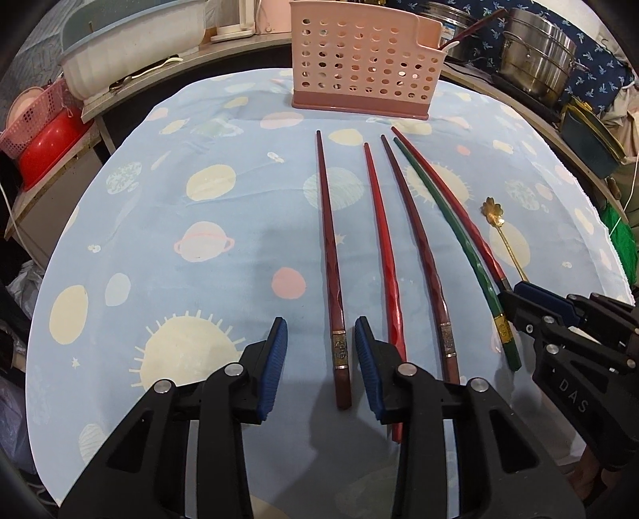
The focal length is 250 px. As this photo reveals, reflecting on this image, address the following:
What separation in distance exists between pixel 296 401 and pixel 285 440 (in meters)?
0.02

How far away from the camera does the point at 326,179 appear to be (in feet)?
0.62

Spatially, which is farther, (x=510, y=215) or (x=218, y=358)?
(x=510, y=215)

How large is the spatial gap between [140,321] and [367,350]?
0.435 ft

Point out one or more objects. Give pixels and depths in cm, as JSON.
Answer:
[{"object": "green stick", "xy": [471, 252], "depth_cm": 15.4}, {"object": "red stick", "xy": [387, 255], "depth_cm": 15.0}, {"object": "cloth", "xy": [167, 224], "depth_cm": 16.2}]

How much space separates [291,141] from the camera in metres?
0.22

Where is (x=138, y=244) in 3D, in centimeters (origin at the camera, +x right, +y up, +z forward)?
(-13.9, 1.1, 15.1)

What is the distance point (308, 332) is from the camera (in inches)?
4.92

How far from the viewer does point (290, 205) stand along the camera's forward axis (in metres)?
0.17

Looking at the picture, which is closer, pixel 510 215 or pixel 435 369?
pixel 435 369

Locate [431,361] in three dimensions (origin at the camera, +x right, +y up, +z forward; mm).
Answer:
(61, -56, 116)

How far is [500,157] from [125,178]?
450 mm

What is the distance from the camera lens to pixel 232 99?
0.28m

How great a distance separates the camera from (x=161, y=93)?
1.222 ft

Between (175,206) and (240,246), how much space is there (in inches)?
3.04

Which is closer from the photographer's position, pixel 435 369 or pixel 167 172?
pixel 435 369

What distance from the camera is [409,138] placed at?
235 millimetres

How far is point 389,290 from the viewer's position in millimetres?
138
